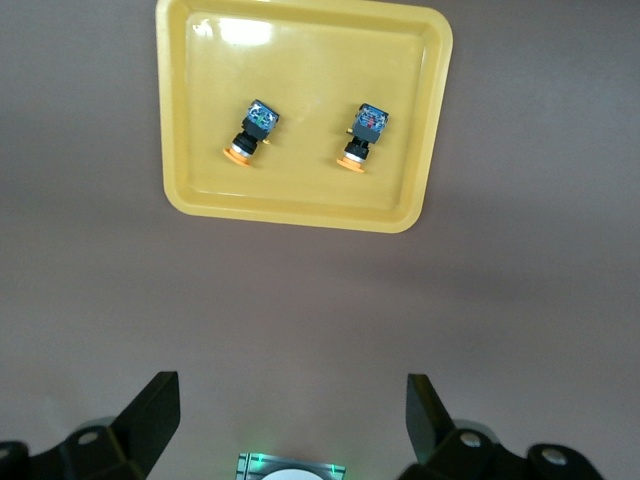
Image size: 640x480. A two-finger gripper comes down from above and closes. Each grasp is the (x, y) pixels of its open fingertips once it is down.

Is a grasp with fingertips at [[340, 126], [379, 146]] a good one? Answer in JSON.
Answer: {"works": true}

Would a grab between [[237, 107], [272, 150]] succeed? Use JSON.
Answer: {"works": true}

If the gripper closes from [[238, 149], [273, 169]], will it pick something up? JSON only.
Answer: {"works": false, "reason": "finger_hits_object"}

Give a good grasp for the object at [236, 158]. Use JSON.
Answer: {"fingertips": [[235, 120], [275, 146]]}

